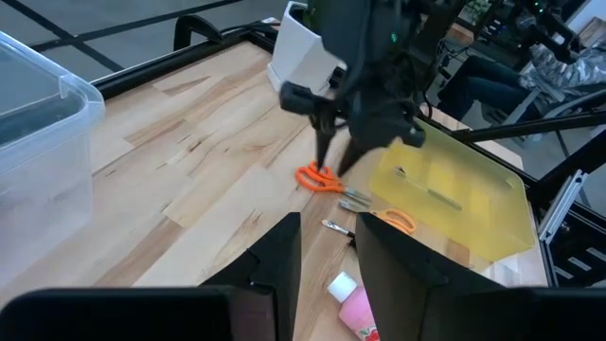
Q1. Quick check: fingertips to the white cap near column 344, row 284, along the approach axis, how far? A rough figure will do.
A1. 0.18 metres.

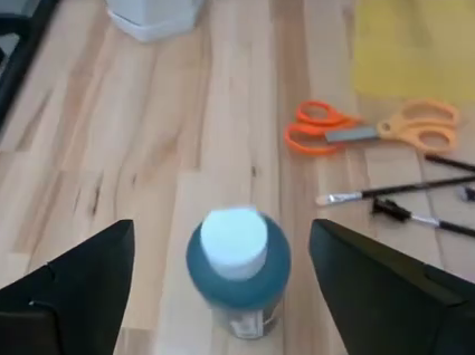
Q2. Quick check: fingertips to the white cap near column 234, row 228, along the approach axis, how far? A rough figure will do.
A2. 0.04 metres.

